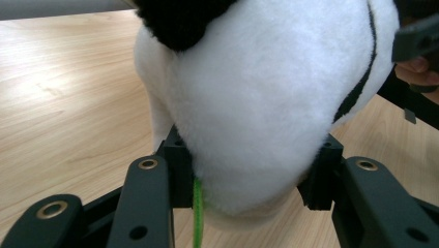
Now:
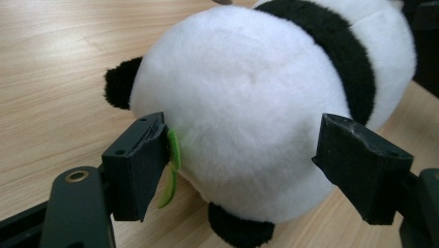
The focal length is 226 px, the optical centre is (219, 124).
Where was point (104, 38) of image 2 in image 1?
[58, 82]
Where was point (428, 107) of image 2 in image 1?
[376, 107]
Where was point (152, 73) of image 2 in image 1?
moved
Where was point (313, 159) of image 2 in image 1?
moved
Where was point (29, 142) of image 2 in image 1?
out of view
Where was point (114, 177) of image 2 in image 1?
on the gripper
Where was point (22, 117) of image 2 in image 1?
out of view
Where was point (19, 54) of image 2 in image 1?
out of view
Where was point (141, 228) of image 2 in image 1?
out of view
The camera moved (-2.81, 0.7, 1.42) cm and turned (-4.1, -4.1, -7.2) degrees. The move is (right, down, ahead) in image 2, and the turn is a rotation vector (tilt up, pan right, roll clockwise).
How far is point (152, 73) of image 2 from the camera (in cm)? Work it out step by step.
Match in image 1: it moved, so can't triangulate
Depth: about 12.2 cm
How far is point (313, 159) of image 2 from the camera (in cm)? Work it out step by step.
Match in image 1: it moved, so can't triangulate
Depth: about 9.8 cm
